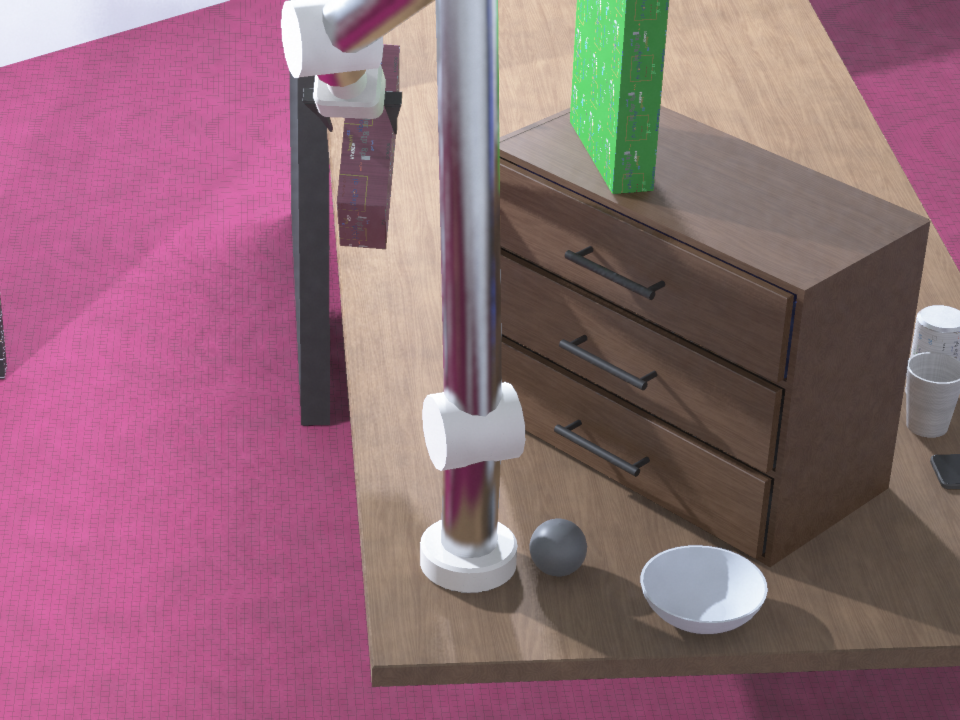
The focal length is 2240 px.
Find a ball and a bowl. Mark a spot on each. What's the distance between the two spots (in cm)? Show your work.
Ball: at (558, 547), depth ≈ 255.6 cm
Bowl: at (703, 588), depth ≈ 257.8 cm
Offset in the image plane ≈ 17.5 cm
Depth offset = 257.8 − 255.6 = 2.2 cm
Total distance = √(offset in the image plane² + depth offset²) = √(17.5² + 2.2²) = 17.6 cm
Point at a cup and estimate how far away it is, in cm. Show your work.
Location: (931, 392)
Opposite edges: (933, 352), (933, 437)
Size in the image = 437 − 352 = 85 px
Physical size ≈ 11.0 cm
Depth = focal length × physical size / size in the image = 2240 × 11.0 / 85 = 289.9 cm
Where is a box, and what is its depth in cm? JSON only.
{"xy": [368, 170], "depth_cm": 271.5}
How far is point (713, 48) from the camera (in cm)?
389.8
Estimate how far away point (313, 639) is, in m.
3.485
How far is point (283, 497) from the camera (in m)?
3.805
